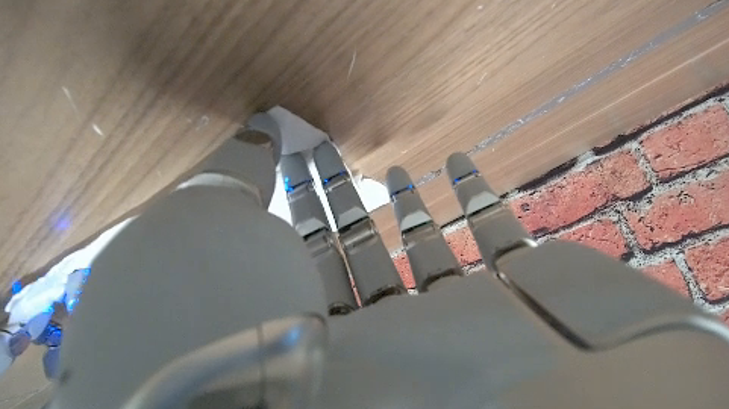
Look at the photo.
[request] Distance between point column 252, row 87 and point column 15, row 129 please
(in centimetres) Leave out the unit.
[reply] 7.4
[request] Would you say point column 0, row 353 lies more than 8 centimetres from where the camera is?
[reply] yes
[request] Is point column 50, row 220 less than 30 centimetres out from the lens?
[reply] yes
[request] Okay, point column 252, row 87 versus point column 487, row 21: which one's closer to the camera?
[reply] point column 252, row 87
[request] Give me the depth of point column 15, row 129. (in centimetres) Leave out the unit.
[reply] 10.0
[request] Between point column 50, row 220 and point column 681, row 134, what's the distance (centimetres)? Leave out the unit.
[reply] 62.0
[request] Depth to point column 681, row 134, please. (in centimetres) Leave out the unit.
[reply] 44.8
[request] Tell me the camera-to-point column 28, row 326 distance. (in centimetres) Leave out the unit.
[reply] 18.1
